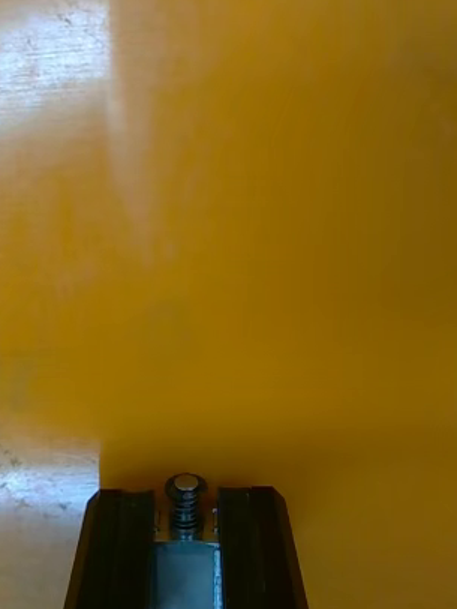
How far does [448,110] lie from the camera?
0.084 metres

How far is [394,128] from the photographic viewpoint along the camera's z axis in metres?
0.085

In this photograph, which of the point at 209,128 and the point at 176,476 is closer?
the point at 209,128

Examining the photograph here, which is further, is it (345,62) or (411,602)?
(411,602)

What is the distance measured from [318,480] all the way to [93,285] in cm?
5.1

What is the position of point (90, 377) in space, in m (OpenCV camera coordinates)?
(-0.023, 0.012, 0.098)

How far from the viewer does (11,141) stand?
0.274 ft

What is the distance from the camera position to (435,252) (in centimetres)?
9.2

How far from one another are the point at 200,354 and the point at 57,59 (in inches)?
1.98

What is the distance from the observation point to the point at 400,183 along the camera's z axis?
0.088 meters

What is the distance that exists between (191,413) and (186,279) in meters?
0.023

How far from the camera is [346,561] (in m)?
0.113

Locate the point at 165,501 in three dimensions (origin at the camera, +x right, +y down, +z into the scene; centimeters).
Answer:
(-1.1, 3.3, 10.5)

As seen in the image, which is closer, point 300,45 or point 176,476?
point 300,45

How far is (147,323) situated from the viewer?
95mm

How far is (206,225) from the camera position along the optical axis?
3.51 inches

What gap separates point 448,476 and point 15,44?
0.323ft

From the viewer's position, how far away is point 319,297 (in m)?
0.094

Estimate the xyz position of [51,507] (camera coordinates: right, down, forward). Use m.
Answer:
(-0.031, 0.036, 0.107)
